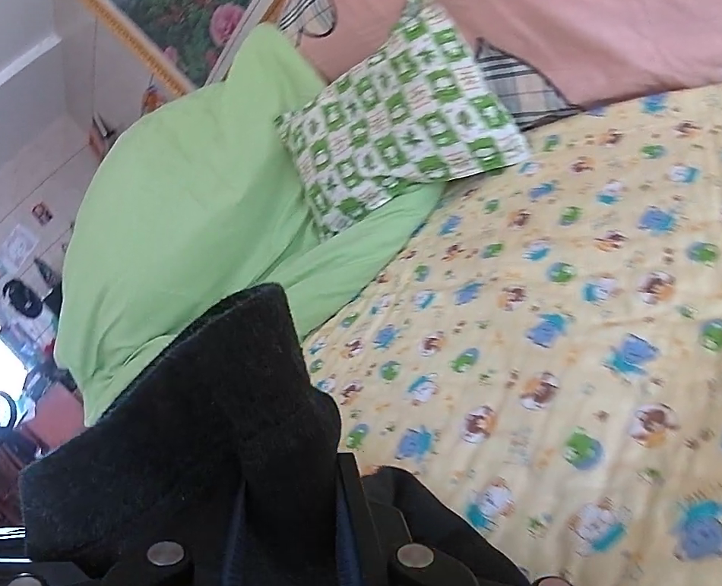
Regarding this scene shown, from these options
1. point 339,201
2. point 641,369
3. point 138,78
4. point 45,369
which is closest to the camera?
point 641,369

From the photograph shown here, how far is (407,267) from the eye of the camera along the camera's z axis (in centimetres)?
61.7

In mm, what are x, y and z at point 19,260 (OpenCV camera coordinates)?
(-2267, -283, 2537)

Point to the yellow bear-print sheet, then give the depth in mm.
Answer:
(634, 338), 294 mm

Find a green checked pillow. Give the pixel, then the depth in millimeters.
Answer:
[406, 110], 601 millimeters

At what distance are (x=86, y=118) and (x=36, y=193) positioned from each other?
0.643 metres

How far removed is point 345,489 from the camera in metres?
0.096

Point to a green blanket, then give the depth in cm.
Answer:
(178, 209), 77.3 cm

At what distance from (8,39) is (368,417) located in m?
2.495

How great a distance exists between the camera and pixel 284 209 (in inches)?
31.46

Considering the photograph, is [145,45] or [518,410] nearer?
[518,410]

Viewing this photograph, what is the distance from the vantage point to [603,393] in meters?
0.278

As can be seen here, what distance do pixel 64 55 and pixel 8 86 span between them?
365mm

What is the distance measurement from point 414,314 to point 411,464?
20.5cm

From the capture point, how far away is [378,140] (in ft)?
2.072

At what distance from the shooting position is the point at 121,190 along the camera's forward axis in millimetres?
806

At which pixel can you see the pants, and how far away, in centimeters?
(208, 421), 9.4 centimeters

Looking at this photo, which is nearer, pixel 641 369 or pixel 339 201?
pixel 641 369

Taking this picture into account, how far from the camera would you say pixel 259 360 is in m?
0.097

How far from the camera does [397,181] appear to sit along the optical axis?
0.662 meters

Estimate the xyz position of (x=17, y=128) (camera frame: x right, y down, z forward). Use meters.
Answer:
(-2.107, -1.137, 2.258)
